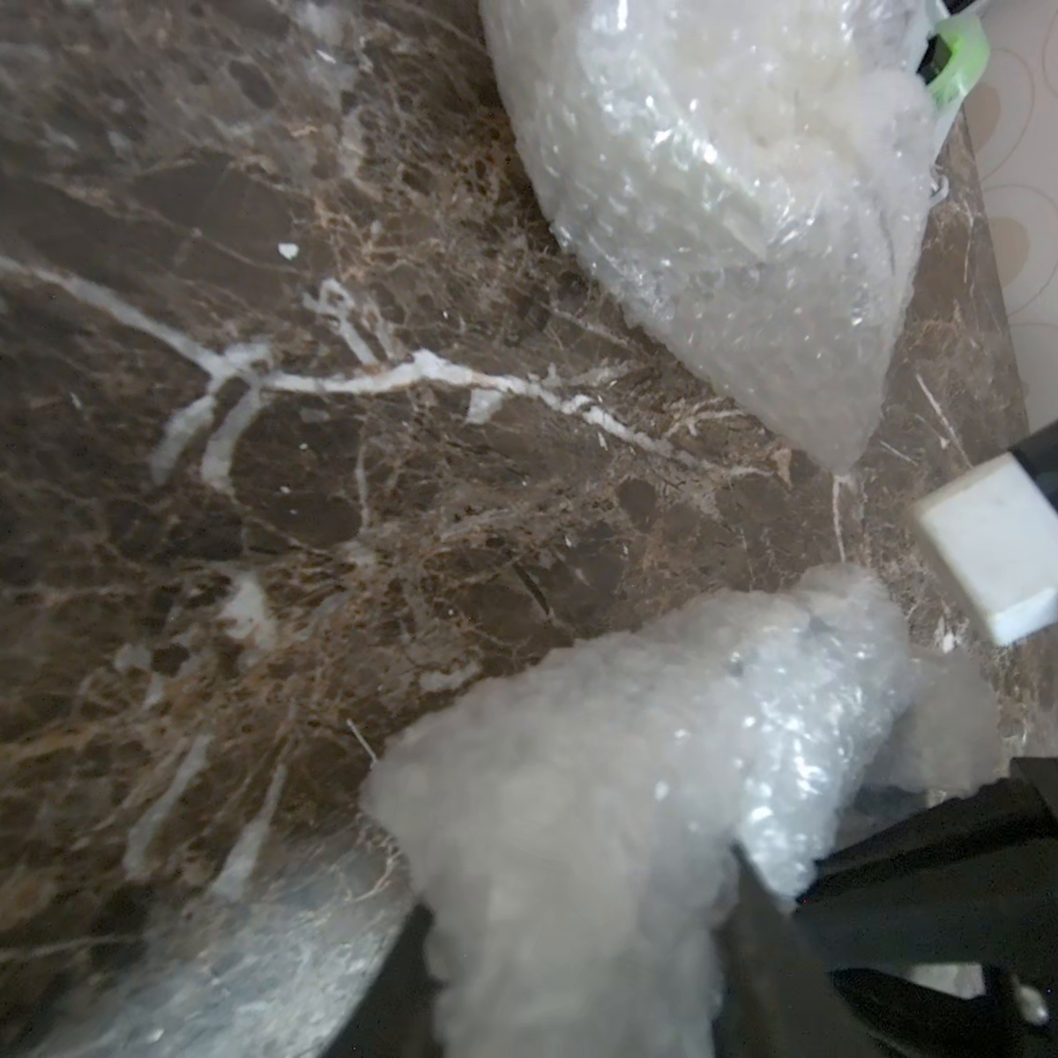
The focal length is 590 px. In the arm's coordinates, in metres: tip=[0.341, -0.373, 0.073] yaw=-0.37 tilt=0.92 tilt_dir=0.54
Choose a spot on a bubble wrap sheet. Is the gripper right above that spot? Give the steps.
Bubble wrap sheet: pixel (724, 130)
Going straight down, the gripper lands at: (434, 802)
Offset right in the image ≈ 0.028 m
Offset up in the image ≈ 0.137 m
Image right, in the arm's axes = (cos(yaw), sin(yaw)) = (cos(-0.37), sin(-0.37)) = (0.932, -0.362)
Image up, in the arm's axes = (-sin(yaw), cos(yaw)) = (0.362, 0.932)
Move = offset right × image right + offset up × image up = 0.028 × (0.932, -0.362) + 0.137 × (0.362, 0.932) = (0.076, 0.118) m
Target = tip + move = (0.341, -0.373) + (0.076, 0.118) = (0.417, -0.255) m
Distance to move = √(0.076² + 0.118²) = 0.140 m
Lined up (within 0.02 m)? 0.140 ≥ 0.02, so no
